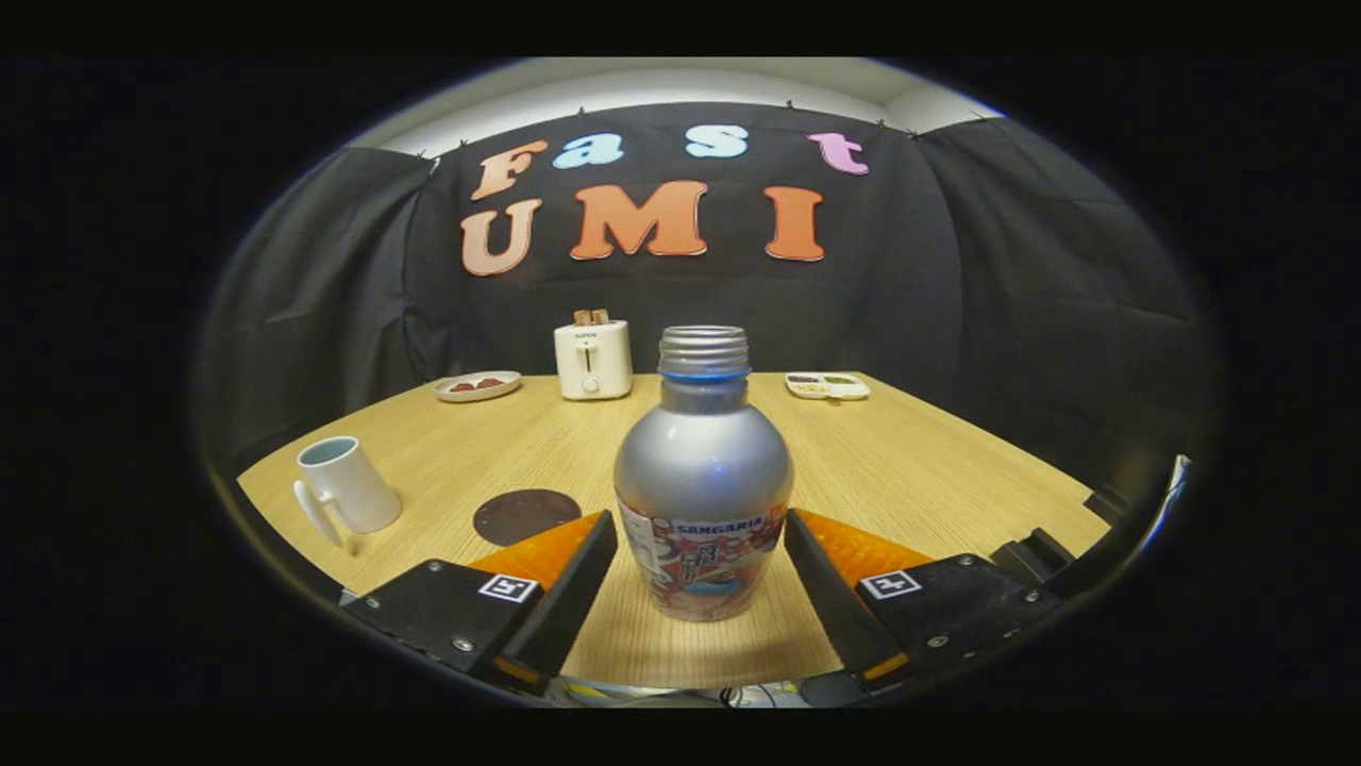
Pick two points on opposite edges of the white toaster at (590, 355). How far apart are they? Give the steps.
True span: about 15.6 cm
Edges: (556, 359), (630, 351)
Span in pixels = sqrt((630 - 556)^2 + (359 - 351)^2) = 74 px
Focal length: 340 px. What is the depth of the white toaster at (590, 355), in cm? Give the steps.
Depth = focal length * true span / span in pixels = 340 * 15.6 / 74 = 71.7 cm
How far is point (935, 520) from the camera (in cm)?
23.0
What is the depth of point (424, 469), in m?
0.328
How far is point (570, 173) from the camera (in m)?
0.788
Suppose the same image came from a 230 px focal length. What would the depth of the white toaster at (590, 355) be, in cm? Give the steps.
Depth = focal length * true span / span in pixels = 230 * 15.6 / 74 = 48.5 cm
